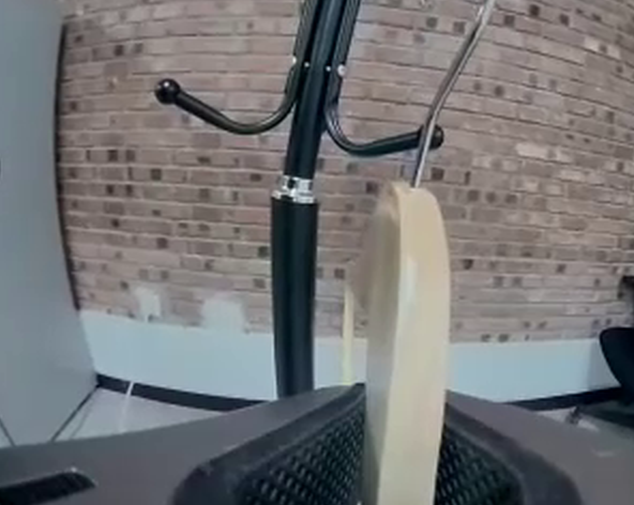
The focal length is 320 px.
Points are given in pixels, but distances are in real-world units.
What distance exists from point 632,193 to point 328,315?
50.07 inches

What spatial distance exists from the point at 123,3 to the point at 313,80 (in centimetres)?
110.4

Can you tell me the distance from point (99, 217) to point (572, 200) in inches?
67.50

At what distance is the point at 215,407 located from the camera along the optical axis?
1.278 metres

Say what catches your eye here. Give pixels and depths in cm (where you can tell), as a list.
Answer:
- coat rack (328, 28): 26.4 cm
- wooden clothes hanger (405, 307)

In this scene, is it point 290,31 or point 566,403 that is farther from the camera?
point 566,403

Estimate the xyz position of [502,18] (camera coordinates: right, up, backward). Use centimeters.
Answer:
(54.8, 73.8, -74.8)

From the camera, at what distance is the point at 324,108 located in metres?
0.290

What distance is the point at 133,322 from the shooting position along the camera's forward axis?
124.9 cm

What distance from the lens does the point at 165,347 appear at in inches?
49.48

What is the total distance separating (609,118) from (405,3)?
0.832 meters

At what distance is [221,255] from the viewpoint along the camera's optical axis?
1123 mm

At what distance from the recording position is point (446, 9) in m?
0.768

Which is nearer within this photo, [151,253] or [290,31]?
[290,31]

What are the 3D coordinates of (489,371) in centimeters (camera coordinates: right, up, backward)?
(67.9, -50.5, -117.2)

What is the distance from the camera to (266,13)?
0.844 m

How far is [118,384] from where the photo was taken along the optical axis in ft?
4.329

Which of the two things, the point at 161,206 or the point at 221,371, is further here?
the point at 221,371
